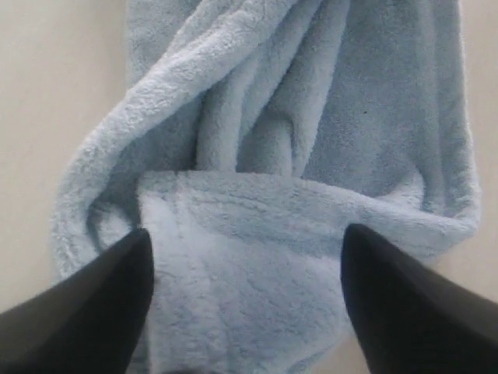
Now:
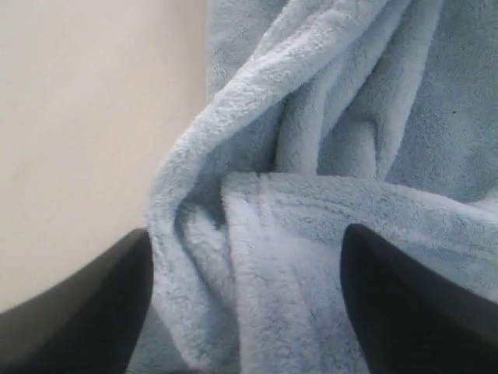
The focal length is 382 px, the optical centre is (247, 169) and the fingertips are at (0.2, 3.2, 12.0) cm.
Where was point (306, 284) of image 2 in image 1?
[217, 280]
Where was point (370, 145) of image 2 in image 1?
[286, 143]
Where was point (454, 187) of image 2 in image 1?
[366, 182]
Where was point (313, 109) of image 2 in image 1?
[230, 107]
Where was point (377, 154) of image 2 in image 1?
[293, 152]
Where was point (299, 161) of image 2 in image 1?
[218, 159]
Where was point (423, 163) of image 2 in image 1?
[339, 159]
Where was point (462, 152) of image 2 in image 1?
[373, 149]
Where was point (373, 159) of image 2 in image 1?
[290, 156]
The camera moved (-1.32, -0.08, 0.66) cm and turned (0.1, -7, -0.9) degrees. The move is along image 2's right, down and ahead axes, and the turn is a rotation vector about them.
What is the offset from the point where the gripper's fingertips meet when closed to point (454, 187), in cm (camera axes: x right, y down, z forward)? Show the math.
Match in image 1: (366, 182)
Lens distortion: small, but the parallax is too slight for a reliable depth
Depth ≈ 20.6 cm
Right of the camera ≈ 11.0 cm
Down from the camera ≈ 0.9 cm
From the fingertips = (right, down, depth) − fingertips = (11.0, 0.9, 20.6) − (0.2, 3.2, 12.0) = (10.8, -2.3, 8.6) cm
Would the fingertips close on that exact spot? no
